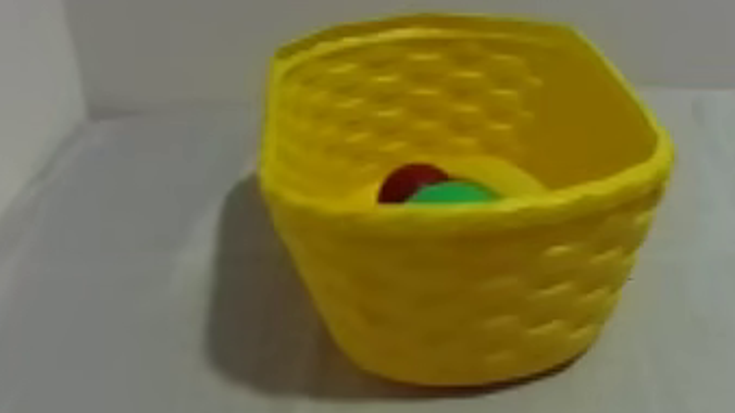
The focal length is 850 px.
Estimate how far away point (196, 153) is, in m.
0.623
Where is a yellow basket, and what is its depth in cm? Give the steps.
Location: (464, 290)
Edge pixels: (263, 183), (650, 218)
Size in the image = √((650 − 263)² + (218 − 183)²) = 389 px
Physical size ≈ 17.1 cm
Distance = focal length × physical size ÷ size in the image = 850 × 17.1 ÷ 389 = 37.4 cm
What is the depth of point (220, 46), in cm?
66.0
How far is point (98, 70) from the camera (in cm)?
66.2
